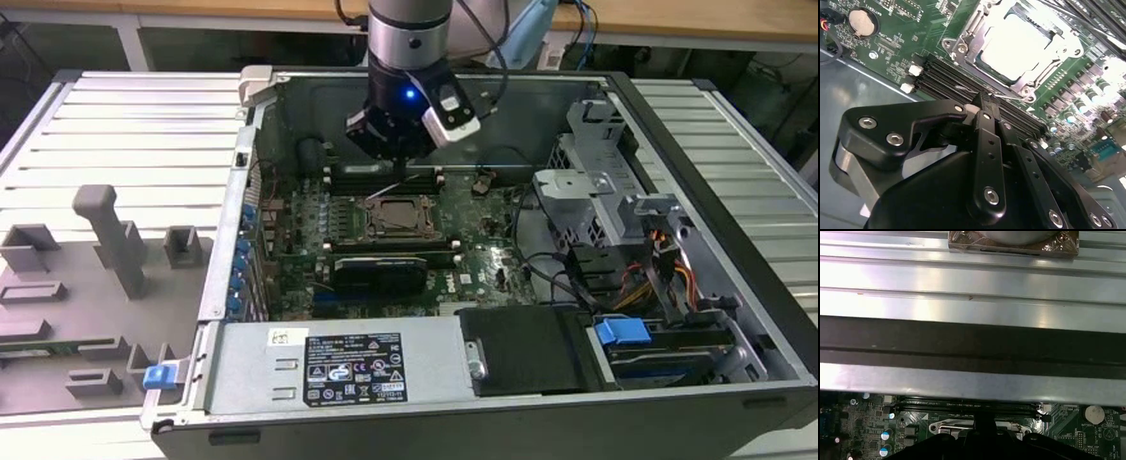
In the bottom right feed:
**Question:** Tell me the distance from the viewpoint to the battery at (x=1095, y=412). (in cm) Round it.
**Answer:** 19

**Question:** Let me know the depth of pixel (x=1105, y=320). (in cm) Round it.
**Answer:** 23

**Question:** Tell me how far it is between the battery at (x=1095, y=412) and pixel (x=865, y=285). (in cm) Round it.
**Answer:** 29

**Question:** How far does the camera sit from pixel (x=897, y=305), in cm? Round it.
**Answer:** 23

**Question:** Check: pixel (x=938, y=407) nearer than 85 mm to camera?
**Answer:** no

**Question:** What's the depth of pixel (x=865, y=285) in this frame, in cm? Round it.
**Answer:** 23

